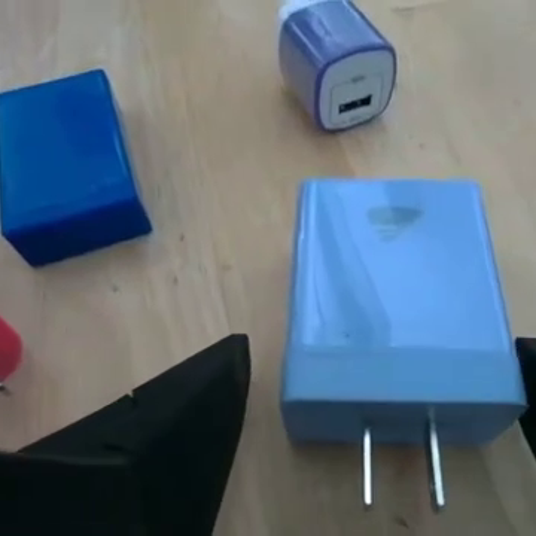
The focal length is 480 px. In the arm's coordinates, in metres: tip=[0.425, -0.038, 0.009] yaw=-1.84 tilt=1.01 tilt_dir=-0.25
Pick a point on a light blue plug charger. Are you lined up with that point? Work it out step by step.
Light blue plug charger: at (395, 300)
Going straight down, the gripper lands at: (376, 350)
Error right in the image ≈ 0.003 m
Error up in the image ≈ 0.001 m
Image right, in the arm's axes = (cos(yaw), sin(yaw)) = (cos(-1.84), sin(-1.84)) = (-0.266, -0.964)
Image up, in the arm's axes = (-sin(yaw), cos(yaw)) = (0.964, -0.266)
Move = error right · image right + error up · image up = 0.003 · (-0.266, -0.964) + 0.001 · (0.964, -0.266) = (0.000, -0.003) m
New position = tip + move = (0.425, -0.038) + (0.000, -0.003) = (0.425, -0.041) m
Length of the move = √(0.000² + (-0.003)²) = 0.003 m
Lined up (within 0.02 m)? 0.003 < 0.02, so yes
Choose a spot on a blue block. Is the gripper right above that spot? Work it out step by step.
Blue block: at (67, 166)
Going straight down, the gripper lands at: (376, 350)
Error right in the image ≈ -0.082 m
Error up in the image ≈ 0.050 m
Image right, in the arm's axes = (cos(yaw), sin(yaw)) = (cos(-1.84), sin(-1.84)) = (-0.266, -0.964)
Image up, in the arm's axes = (-sin(yaw), cos(yaw)) = (0.964, -0.266)
Move = error right · image right + error up · image up = -0.082 · (-0.266, -0.964) + 0.050 · (0.964, -0.266) = (0.070, 0.066) m
New position = tip + move = (0.425, -0.038) + (0.070, 0.066) = (0.495, 0.028) m
Length of the move = √(0.070² + 0.066²) = 0.096 m
Lined up (within 0.02 m)? 0.096 ≥ 0.02, so no
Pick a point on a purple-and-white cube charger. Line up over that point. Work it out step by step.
Purple-and-white cube charger: at (335, 61)
Going straight down, the gripper lands at: (376, 350)
Error right in the image ≈ -0.009 m
Error up in the image ≈ 0.083 m
Image right, in the arm's axes = (cos(yaw), sin(yaw)) = (cos(-1.84), sin(-1.84)) = (-0.266, -0.964)
Image up, in the arm's axes = (-sin(yaw), cos(yaw)) = (0.964, -0.266)
Move = error right · image right + error up · image up = -0.009 · (-0.266, -0.964) + 0.083 · (0.964, -0.266) = (0.082, -0.013) m
New position = tip + move = (0.425, -0.038) + (0.082, -0.013) = (0.507, -0.051) m
Length of the move = √(0.082² + (-0.013)²) = 0.083 m
Lined up before moving (within 0.02 m)? 0.083 ≥ 0.02, so no
